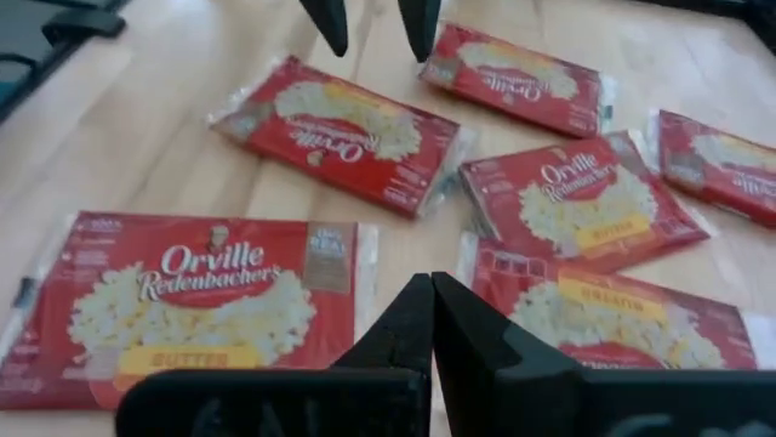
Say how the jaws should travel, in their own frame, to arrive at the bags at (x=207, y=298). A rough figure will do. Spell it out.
Left by eleven centimetres, then down by five centimetres, then forward by eight centimetres
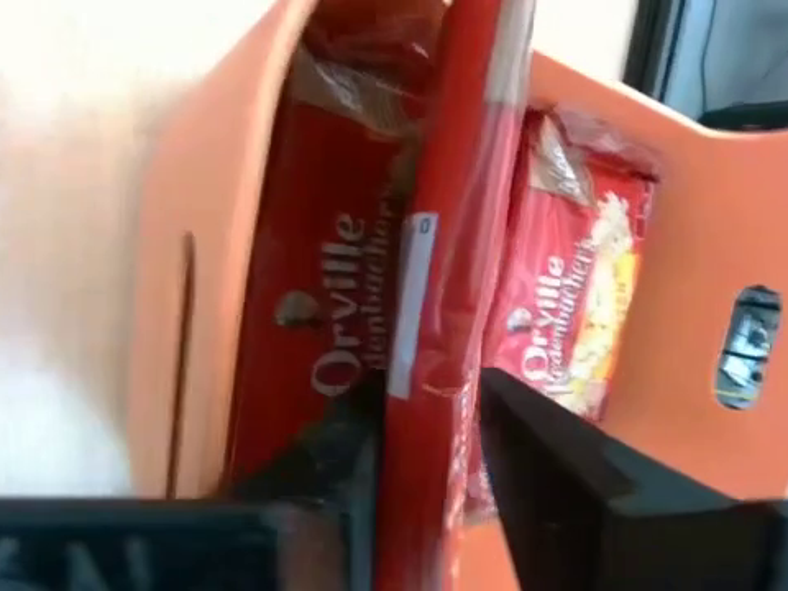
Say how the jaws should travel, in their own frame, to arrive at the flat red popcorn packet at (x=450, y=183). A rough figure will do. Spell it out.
Right by zero centimetres, then up by four centimetres, then back by one centimetre
